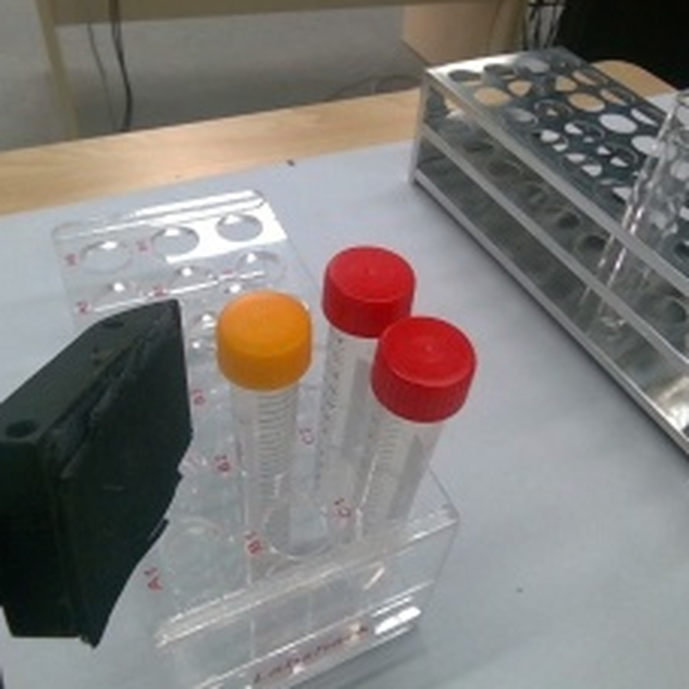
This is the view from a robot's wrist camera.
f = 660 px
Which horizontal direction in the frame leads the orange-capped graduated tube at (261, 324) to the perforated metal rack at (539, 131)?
Right.
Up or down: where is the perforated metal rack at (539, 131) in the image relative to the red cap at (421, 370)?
Up.
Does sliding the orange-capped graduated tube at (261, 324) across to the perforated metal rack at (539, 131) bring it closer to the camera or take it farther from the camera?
Farther.
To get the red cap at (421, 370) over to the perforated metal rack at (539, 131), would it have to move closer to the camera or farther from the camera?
Farther.
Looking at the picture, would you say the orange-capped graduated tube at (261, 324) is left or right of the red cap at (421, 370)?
Left.
